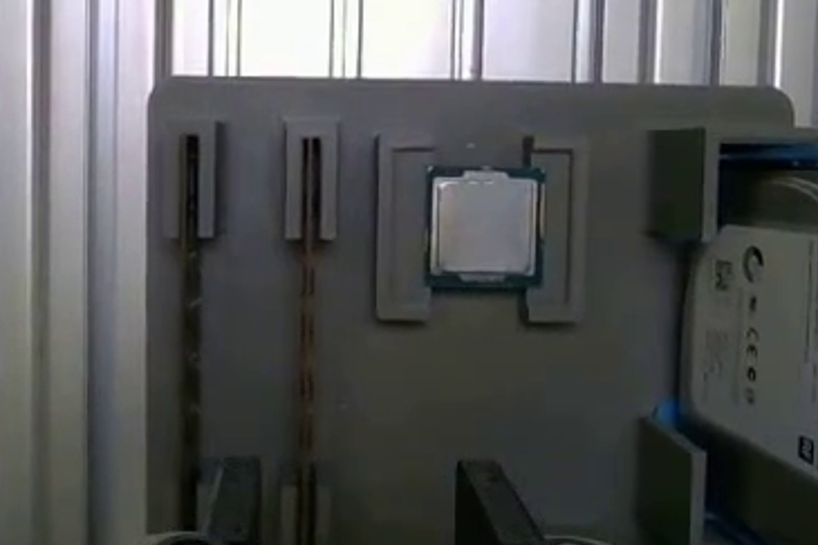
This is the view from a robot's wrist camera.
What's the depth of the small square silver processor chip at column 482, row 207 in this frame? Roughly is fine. ~27 centimeters
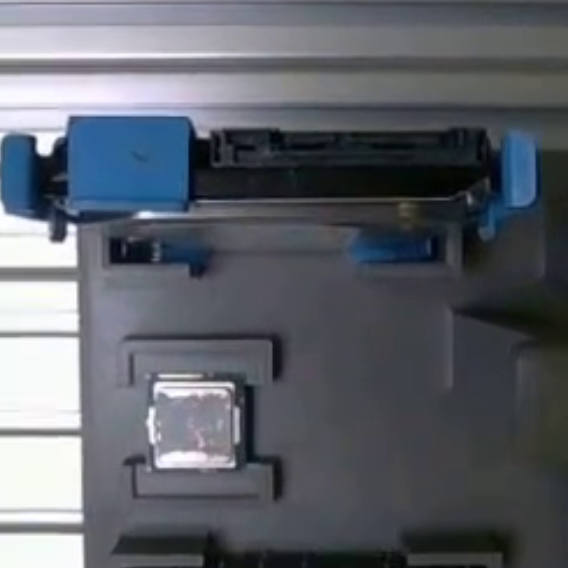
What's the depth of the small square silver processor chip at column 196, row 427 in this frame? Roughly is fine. ~34 centimeters
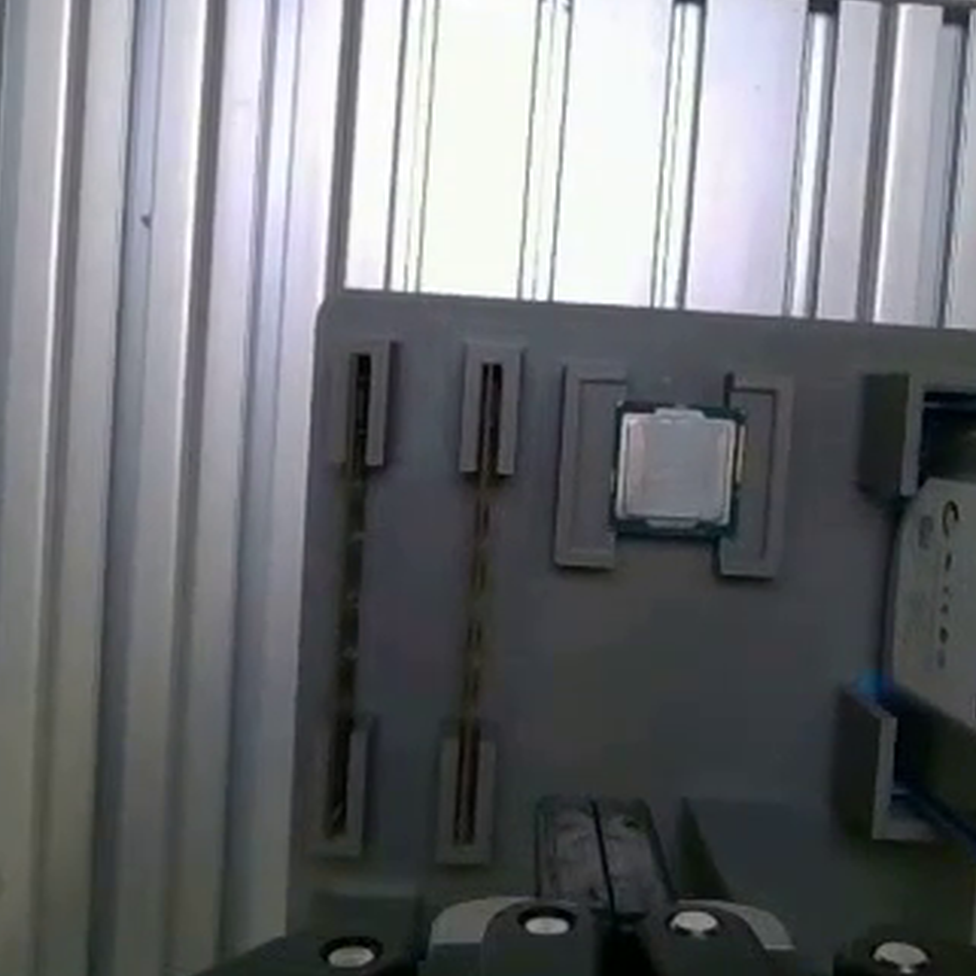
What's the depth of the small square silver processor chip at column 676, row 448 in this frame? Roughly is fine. ~34 centimeters
